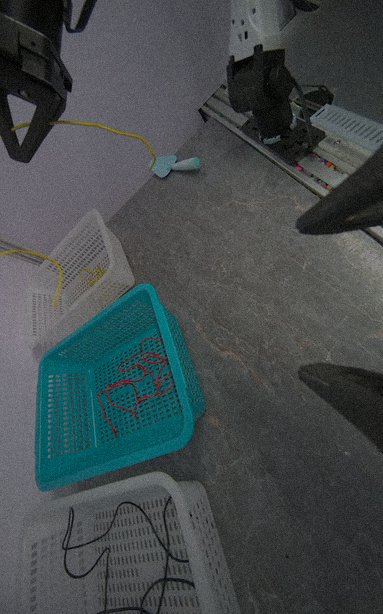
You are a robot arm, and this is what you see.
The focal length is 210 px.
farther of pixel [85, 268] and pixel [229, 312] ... Pixel [85, 268].
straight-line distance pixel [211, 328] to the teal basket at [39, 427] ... 383 mm.
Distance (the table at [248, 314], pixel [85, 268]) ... 535 mm.
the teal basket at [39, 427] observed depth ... 435 mm.
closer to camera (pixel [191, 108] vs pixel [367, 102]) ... Pixel [367, 102].
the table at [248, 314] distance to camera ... 382 mm.
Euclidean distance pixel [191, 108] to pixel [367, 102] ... 449 mm.
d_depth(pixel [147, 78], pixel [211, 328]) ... 146 mm.
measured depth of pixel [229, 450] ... 335 mm.
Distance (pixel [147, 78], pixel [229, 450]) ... 856 mm.
